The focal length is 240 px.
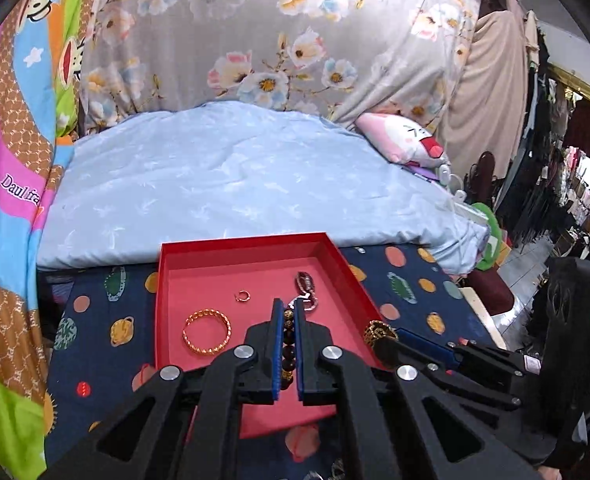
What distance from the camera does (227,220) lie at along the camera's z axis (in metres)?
0.37

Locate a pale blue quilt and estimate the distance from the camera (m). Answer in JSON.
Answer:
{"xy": [230, 175], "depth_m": 0.488}

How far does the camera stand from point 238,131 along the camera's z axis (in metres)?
0.76

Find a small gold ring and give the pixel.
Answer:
(243,296)

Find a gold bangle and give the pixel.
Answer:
(207, 331)

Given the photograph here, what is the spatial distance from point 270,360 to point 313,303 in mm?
237

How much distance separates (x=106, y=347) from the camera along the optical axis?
198 mm

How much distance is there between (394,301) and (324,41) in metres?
1.01

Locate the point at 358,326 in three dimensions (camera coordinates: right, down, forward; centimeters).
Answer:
(8.3, 11.2, 29.2)

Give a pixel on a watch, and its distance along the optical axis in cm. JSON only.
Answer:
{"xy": [306, 285], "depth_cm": 32.4}

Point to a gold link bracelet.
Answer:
(379, 332)

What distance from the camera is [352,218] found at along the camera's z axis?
1.492ft

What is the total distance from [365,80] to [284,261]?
100.8cm

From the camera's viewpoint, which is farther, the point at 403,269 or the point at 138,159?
the point at 138,159

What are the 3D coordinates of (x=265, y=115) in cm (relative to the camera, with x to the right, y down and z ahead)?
(-12.1, -52.0, 91.0)

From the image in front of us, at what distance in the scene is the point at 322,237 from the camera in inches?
14.61

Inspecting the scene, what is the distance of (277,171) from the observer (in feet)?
1.82

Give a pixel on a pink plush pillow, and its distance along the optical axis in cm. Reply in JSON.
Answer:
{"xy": [402, 138], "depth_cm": 86.8}

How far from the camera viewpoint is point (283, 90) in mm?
911

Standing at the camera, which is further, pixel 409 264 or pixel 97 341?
pixel 409 264

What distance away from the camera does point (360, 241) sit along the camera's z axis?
42.0 cm

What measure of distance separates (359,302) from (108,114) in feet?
3.74

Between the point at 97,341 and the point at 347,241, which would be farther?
the point at 347,241
